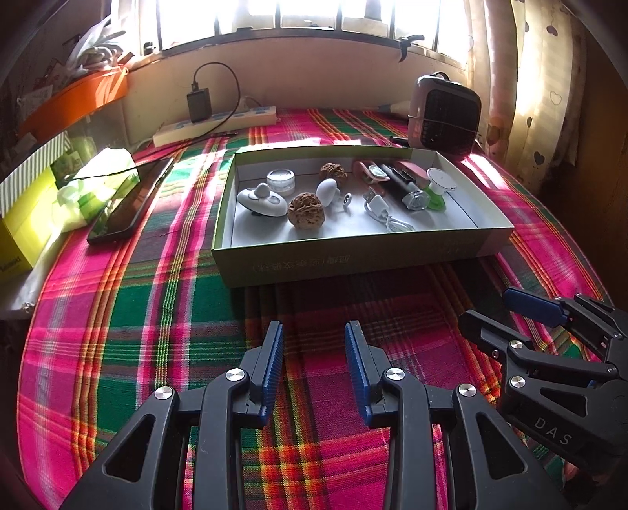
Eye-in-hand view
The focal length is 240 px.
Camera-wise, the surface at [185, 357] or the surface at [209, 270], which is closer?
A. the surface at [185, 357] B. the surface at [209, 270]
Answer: A
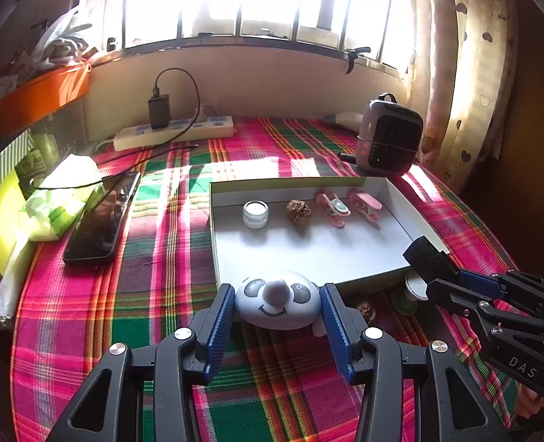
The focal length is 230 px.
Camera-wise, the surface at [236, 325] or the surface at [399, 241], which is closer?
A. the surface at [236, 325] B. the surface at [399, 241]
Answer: A
